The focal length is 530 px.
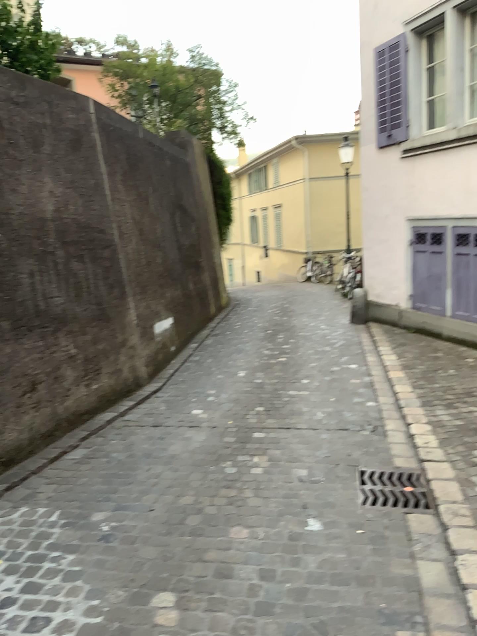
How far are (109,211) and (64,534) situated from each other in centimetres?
313

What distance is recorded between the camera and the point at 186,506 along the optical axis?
290cm

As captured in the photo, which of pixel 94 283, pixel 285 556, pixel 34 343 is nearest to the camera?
pixel 285 556

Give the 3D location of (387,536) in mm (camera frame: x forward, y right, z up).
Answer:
(2539, 705, -1050)

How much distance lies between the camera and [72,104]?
14.7 feet

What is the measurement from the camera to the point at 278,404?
455 cm

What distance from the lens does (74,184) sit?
4.48 meters

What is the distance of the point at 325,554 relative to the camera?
7.95ft

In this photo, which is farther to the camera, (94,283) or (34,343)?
(94,283)

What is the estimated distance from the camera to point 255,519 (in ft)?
9.02

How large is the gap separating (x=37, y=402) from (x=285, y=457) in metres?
1.78

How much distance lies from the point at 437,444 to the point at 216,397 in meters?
2.01

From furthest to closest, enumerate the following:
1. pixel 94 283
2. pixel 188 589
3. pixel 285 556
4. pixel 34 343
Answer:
pixel 94 283 → pixel 34 343 → pixel 285 556 → pixel 188 589

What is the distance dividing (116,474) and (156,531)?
0.78 metres

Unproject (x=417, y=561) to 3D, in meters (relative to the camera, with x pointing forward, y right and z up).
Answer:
(2.35, 0.78, -1.08)

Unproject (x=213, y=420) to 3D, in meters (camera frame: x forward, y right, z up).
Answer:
(4.26, -0.21, -0.83)

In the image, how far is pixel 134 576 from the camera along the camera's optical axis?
2.31m

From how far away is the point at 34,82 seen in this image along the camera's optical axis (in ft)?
13.2

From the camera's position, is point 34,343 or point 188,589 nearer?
point 188,589

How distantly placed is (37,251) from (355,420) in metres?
2.72

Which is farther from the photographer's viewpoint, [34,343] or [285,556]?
[34,343]

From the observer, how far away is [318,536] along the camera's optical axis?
256 cm

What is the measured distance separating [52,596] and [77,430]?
196cm
